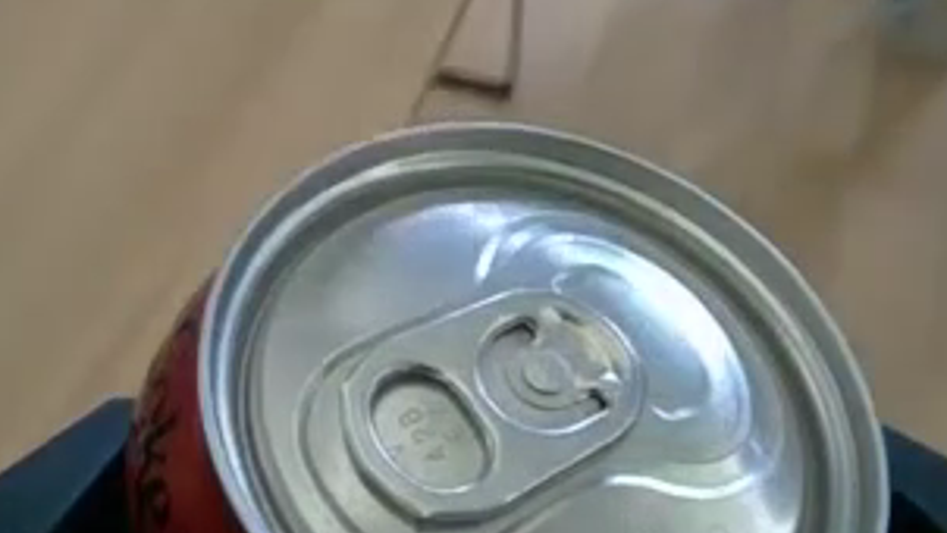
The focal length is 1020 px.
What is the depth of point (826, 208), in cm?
50.1
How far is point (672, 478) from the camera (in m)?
0.079
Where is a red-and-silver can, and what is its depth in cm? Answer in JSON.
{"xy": [506, 462], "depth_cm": 7.6}
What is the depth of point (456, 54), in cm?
57.2
